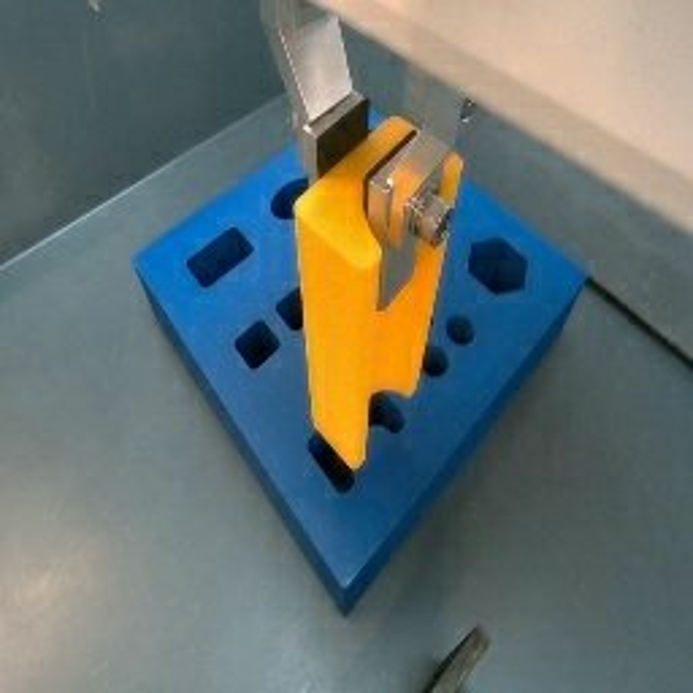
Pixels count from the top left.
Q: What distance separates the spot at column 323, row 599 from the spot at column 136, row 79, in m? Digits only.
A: 0.372
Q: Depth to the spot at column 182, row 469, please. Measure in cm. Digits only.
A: 28.0
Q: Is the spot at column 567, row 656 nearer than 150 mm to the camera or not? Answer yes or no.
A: No.
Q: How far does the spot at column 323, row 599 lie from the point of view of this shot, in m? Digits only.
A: 0.242
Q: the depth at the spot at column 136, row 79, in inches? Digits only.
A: 15.2
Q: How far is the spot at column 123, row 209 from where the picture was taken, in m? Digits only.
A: 0.403
